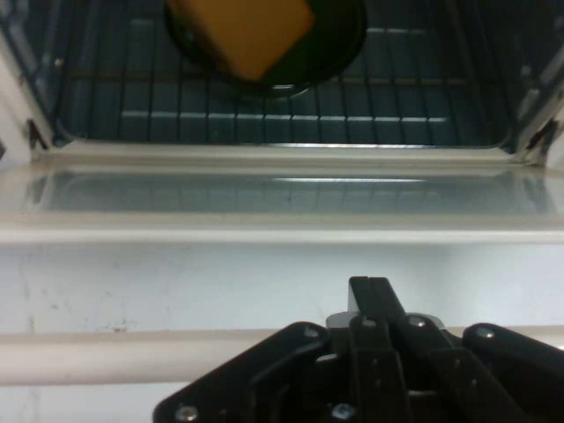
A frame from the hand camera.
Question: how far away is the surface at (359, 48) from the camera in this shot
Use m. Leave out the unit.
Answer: 0.408

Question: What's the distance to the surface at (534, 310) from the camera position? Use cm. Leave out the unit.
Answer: 41.7

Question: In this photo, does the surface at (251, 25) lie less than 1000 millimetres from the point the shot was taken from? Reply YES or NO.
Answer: YES

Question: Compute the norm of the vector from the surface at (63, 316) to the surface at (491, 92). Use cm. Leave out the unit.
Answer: 40.2

